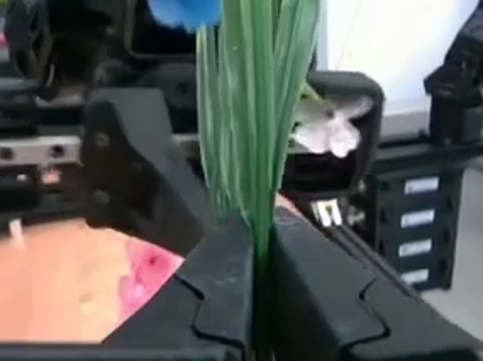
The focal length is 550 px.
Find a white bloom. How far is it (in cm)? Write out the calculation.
Position in the image: (324, 133)
Edges: (332, 104), (332, 153)
Size in pixels = 153 - 104 = 49 px
Actual size ~ 2.4 cm
Depth = focal length * actual size / size in pixels = 550 * 2.4 / 49 = 26.9 cm
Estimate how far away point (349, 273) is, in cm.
7.7
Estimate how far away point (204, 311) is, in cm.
6.6
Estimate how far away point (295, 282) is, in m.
0.077
